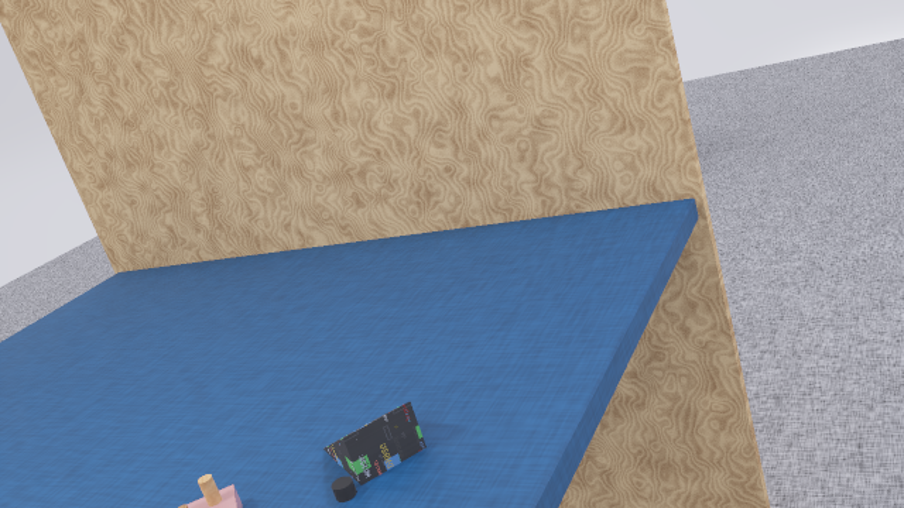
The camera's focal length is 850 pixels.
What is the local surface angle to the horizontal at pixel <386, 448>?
90°
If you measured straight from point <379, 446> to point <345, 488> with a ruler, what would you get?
1.7 inches
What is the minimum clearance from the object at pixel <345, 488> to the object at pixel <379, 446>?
0.2 inches
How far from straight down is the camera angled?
71°
